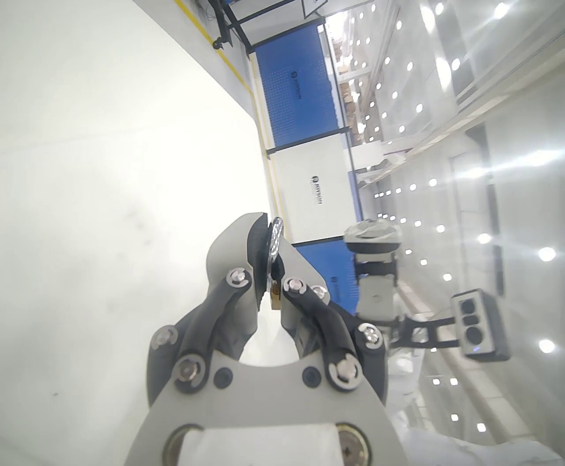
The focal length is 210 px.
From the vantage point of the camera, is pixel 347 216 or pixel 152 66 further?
pixel 347 216

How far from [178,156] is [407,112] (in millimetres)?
5476

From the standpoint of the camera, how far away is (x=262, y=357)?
46.1 cm

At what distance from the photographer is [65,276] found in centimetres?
13.8

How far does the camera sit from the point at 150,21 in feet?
0.800

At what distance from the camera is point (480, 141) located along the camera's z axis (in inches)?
114.21

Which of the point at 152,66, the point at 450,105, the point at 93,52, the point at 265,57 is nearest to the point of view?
the point at 93,52

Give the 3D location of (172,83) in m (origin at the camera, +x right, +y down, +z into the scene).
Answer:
(-0.138, -0.203, 0.276)

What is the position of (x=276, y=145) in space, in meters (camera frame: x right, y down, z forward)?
(0.029, -1.262, 3.030)

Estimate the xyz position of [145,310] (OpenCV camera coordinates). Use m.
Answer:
(-0.122, 0.074, 0.195)

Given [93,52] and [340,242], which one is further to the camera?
[340,242]

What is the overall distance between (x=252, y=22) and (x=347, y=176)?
2.199m

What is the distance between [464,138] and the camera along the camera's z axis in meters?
3.173

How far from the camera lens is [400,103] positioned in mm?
4396

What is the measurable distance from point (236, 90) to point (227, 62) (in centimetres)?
28.4

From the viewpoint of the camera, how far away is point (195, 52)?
1.631 metres

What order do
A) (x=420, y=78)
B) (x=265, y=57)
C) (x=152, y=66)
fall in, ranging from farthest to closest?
(x=420, y=78) > (x=265, y=57) > (x=152, y=66)

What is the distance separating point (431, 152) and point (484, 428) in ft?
15.593

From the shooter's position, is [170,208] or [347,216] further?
[347,216]

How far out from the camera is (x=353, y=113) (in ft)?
17.836

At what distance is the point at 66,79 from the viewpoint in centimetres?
14.9

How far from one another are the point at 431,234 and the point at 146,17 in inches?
216.25

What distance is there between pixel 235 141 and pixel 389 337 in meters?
0.443
